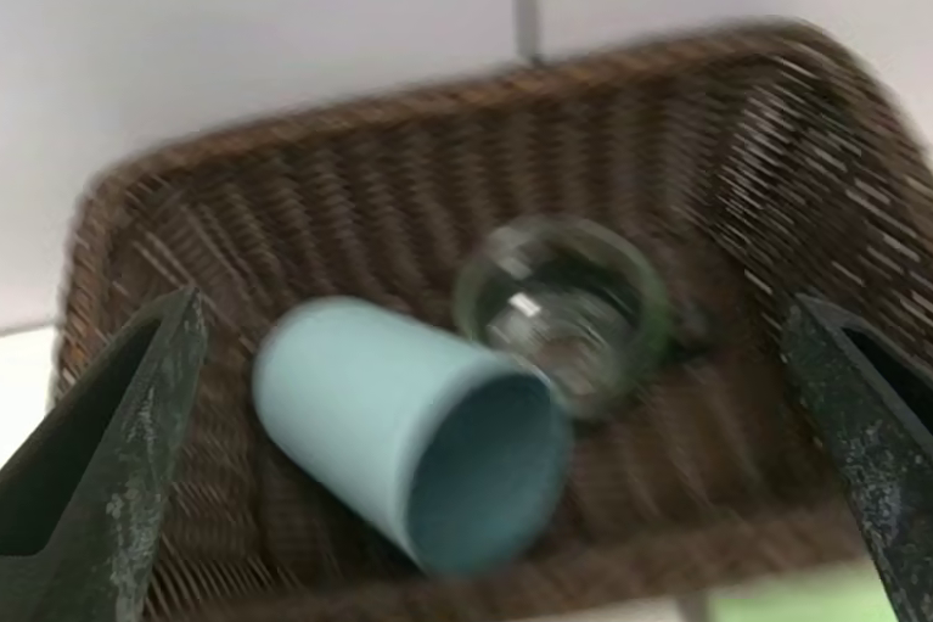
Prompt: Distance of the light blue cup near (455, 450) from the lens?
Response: 28.7 cm.

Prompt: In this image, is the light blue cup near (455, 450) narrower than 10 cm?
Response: Yep.

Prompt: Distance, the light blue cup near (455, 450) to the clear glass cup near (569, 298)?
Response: 8.5 cm.

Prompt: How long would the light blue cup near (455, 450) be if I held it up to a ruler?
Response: 12.0 cm.

